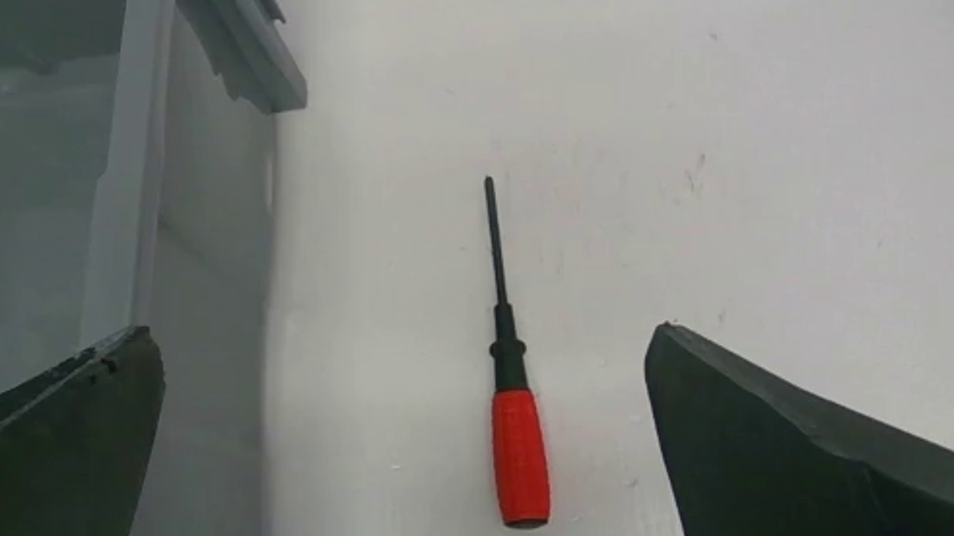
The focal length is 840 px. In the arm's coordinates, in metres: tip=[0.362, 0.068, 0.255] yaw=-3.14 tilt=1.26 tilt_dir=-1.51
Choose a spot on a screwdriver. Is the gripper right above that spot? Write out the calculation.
Screwdriver: pixel (519, 453)
Going straight down, the gripper lands at: (500, 472)
Error right in the picture ≈ 0.008 m
Error up in the picture ≈ 0.008 m
Picture right, in the arm's axes = (cos(yaw), sin(yaw)) = (cos(-3.14), sin(-3.14)) = (-1.000, -0.002)
Picture up, in the arm's axes = (-sin(yaw), cos(yaw)) = (0.002, -1.000)
Move = error right * picture right + error up * picture up = 0.008 * (-1.000, -0.002) + 0.008 * (0.002, -1.000) = (-0.008, -0.008) m
Goal = tip + move = (0.362, 0.068) + (-0.008, -0.008) = (0.354, 0.060) m
Length of the move = sqrt((-0.008)^2 + (-0.008)^2) = 0.011 m
Lined up (within 0.02 m)? 0.011 < 0.02, so yes
